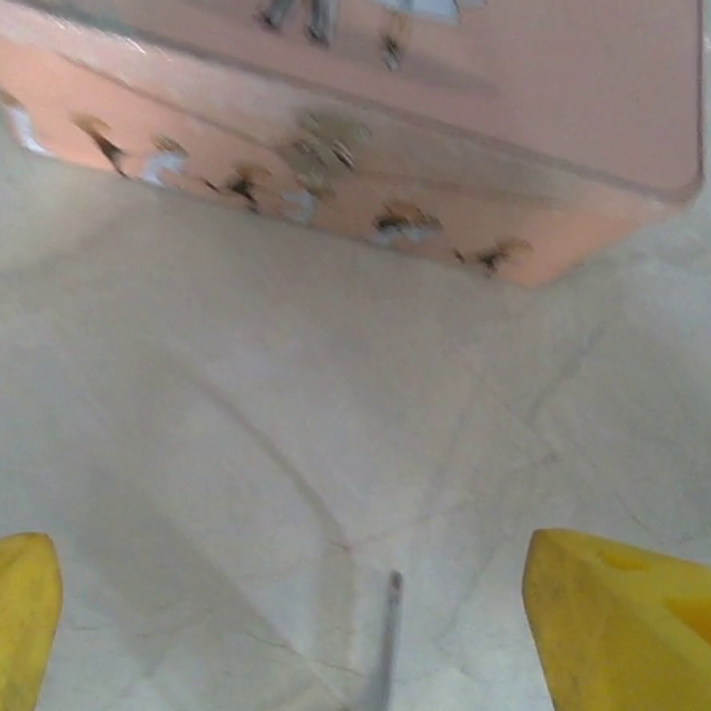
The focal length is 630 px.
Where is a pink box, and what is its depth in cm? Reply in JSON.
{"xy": [483, 107], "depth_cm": 19.3}
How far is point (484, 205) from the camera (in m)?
0.218
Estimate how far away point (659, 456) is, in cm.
26.7
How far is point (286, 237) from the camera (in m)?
0.263
